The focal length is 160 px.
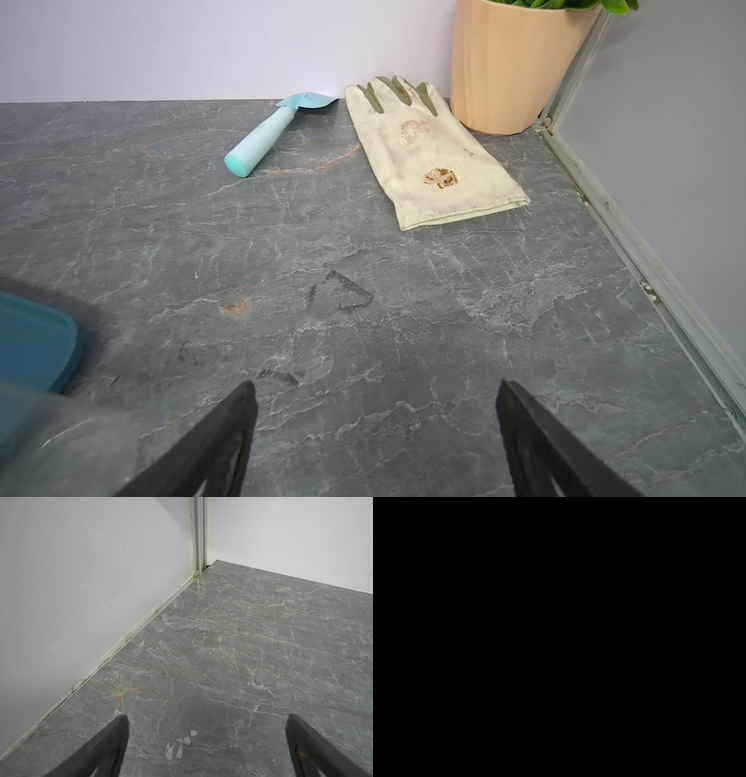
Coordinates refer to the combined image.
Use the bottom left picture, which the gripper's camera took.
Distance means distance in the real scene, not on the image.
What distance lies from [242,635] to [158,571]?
0.747 feet

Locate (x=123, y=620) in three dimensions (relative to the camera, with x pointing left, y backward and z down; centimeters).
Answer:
(11.6, -31.2, -2.8)

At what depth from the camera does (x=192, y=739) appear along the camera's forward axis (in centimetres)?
17.6

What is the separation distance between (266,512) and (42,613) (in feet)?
1.46

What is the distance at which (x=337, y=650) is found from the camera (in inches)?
8.78

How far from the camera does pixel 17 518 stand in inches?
6.85

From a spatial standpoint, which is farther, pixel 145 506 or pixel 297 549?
pixel 297 549

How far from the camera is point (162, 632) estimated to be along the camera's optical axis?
11.24 inches

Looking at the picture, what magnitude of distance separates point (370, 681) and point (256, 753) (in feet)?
0.61

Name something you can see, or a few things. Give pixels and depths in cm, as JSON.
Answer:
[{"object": "tabletop", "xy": [269, 641], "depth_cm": 24.7}]

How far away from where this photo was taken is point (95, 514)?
228 mm

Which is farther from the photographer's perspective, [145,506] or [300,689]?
[145,506]

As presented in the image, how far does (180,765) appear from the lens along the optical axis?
163mm

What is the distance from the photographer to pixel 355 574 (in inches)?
12.05

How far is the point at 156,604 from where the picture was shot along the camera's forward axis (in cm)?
37.9

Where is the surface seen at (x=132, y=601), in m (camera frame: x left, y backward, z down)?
(0.103, -0.319, -0.065)

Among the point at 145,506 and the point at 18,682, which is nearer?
the point at 18,682

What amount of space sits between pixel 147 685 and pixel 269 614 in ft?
0.80
